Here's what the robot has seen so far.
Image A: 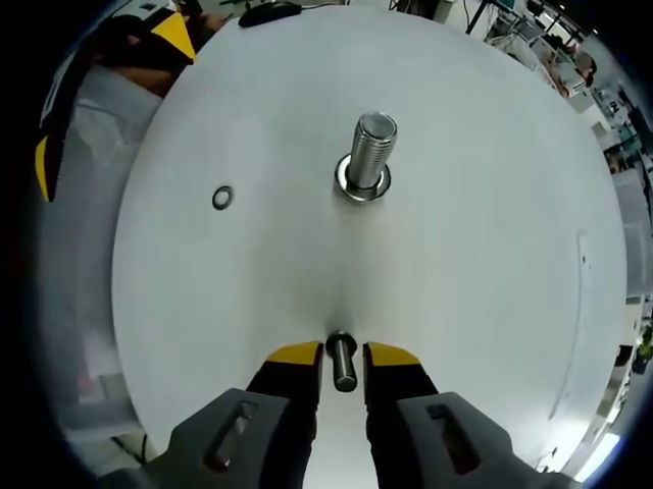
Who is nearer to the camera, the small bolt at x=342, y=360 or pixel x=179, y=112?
small bolt at x=342, y=360

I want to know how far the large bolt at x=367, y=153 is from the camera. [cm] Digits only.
9

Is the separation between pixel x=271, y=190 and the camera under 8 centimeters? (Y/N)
N.

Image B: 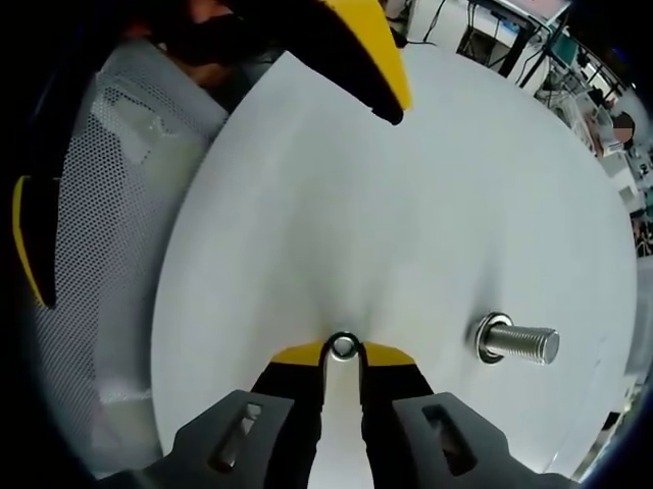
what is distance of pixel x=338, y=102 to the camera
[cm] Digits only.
17

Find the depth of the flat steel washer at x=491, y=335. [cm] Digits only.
10

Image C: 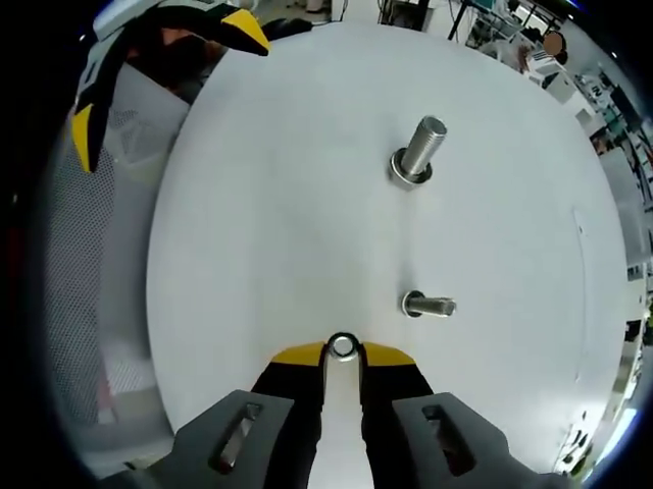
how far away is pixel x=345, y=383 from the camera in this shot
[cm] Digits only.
14

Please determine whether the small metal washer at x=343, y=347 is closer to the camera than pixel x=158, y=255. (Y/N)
Y.

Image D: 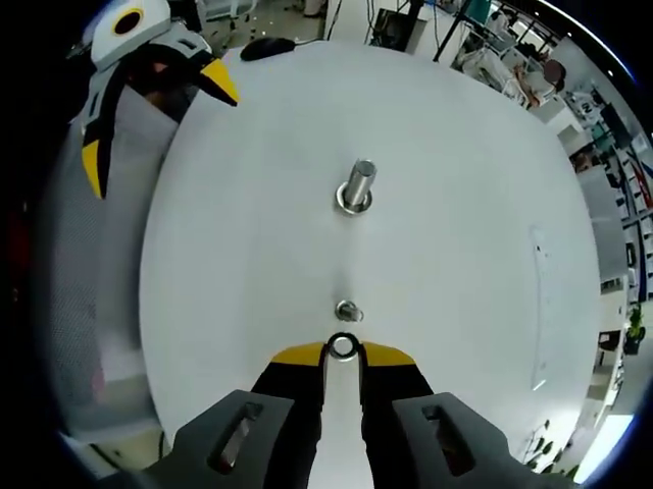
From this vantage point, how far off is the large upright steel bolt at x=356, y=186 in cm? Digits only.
17

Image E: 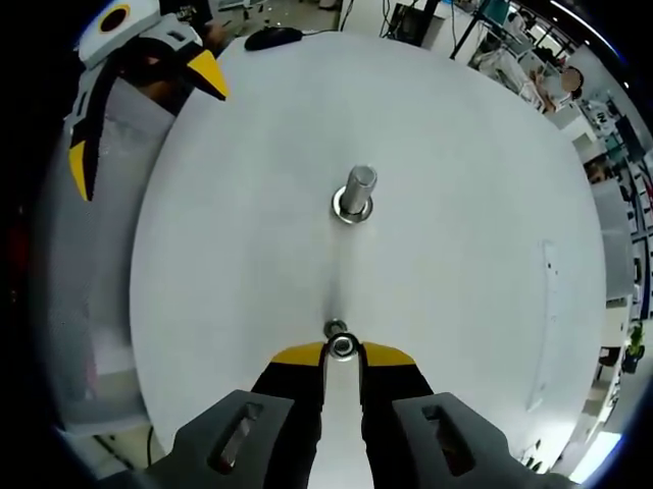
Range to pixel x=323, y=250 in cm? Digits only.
19

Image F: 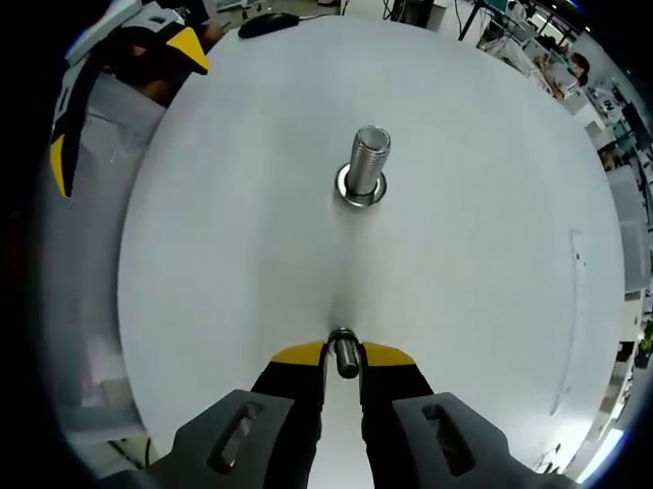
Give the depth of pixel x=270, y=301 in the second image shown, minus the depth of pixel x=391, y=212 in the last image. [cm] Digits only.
-3

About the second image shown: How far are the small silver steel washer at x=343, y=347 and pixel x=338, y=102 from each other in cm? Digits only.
20

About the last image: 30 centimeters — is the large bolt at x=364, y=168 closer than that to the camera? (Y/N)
Y.

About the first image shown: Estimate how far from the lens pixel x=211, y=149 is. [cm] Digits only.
15

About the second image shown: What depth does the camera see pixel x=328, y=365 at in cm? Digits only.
12

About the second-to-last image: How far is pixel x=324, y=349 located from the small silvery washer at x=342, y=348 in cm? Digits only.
3

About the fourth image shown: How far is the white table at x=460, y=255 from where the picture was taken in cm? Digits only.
22

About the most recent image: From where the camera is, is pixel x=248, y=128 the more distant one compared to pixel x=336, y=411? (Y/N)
Y.

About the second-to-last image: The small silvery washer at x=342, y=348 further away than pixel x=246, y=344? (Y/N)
N.

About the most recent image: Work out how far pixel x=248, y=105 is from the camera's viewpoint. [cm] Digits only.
18

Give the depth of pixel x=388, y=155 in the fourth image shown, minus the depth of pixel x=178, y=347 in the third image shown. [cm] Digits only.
10

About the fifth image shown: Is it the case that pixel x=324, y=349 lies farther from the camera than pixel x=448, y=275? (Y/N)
N.

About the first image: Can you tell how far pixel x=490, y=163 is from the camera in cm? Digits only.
15

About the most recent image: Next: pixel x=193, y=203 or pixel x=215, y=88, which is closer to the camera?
pixel x=193, y=203

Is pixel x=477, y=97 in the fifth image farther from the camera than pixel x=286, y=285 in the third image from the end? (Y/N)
Y.

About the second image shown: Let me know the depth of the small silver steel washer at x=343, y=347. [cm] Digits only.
12

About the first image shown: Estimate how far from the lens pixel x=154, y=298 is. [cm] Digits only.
13

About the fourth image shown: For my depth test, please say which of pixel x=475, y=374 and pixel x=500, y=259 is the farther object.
pixel x=500, y=259

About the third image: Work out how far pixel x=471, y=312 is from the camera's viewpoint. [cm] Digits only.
15

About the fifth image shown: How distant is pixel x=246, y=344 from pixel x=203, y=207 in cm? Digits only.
14

